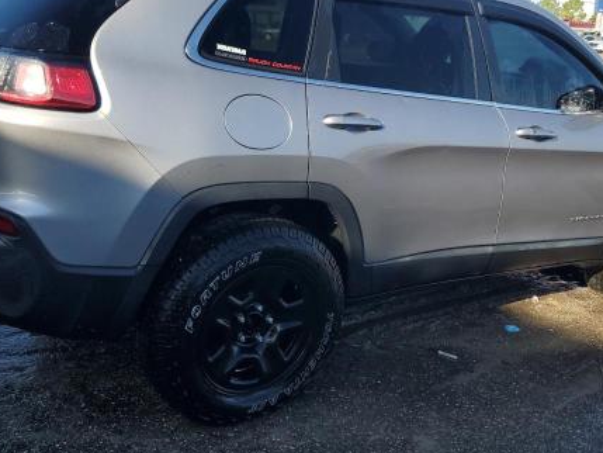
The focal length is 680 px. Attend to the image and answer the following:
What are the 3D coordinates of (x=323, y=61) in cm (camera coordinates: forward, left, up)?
(280, -9, 69)

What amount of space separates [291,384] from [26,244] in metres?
1.25

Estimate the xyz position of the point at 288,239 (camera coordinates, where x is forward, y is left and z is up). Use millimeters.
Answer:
(2713, 50, -52)

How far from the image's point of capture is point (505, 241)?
350 cm

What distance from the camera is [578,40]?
3.71 m

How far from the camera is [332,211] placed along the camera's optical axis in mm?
2848

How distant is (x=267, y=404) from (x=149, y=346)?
60 cm

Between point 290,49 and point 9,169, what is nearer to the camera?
point 9,169

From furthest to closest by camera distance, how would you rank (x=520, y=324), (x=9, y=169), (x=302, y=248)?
(x=520, y=324), (x=302, y=248), (x=9, y=169)

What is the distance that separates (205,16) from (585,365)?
2.59 meters

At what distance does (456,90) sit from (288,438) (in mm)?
1754

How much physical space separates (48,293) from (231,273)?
65 cm

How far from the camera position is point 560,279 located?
4.85 meters

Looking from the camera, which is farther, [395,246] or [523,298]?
[523,298]

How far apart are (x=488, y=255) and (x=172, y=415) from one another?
1733mm

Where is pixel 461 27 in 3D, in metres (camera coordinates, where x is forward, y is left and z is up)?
(3.28, -0.79, 0.98)

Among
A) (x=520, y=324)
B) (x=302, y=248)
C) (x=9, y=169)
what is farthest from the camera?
(x=520, y=324)

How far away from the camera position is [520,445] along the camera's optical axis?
110 inches

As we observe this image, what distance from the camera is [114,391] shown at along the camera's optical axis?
118 inches

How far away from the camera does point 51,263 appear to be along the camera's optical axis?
2.33 metres

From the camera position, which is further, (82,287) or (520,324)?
(520,324)

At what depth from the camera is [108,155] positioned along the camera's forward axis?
2.31m

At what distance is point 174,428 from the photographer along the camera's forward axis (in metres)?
2.79
